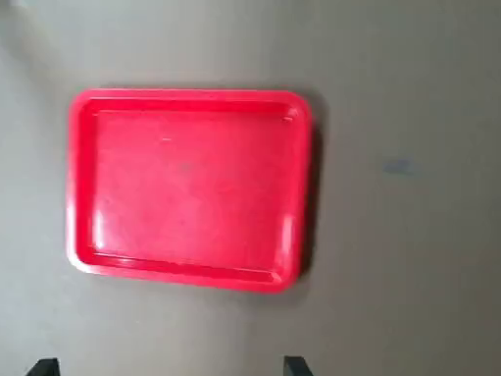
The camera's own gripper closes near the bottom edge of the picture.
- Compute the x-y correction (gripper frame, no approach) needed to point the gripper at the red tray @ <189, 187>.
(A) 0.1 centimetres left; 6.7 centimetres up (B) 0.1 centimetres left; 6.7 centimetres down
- A
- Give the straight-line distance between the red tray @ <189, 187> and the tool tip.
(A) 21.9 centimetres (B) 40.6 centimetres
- B
